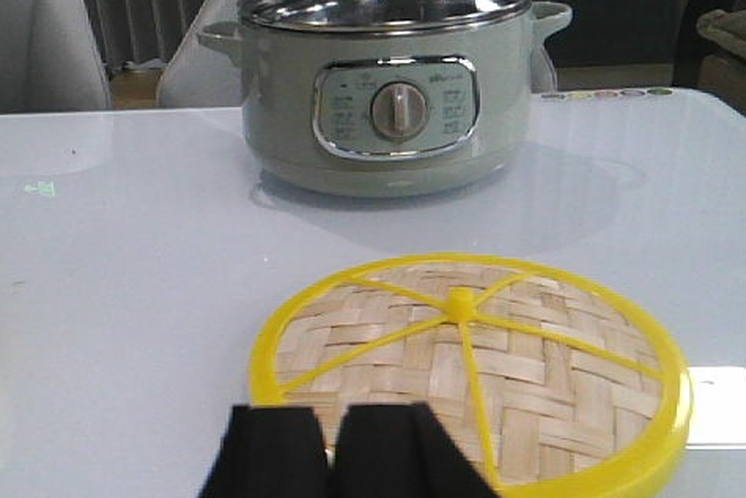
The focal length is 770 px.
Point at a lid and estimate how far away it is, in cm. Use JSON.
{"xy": [553, 380], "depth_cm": 35.7}
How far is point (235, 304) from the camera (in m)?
0.495
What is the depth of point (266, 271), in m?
0.531
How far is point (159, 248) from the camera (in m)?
0.570
